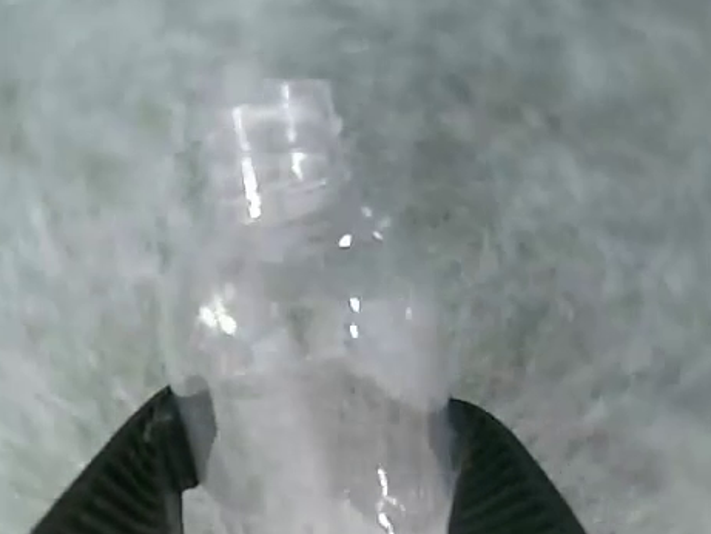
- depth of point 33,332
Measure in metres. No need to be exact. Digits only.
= 0.14
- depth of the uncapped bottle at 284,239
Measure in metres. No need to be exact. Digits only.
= 0.11
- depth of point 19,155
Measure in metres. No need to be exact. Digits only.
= 0.12
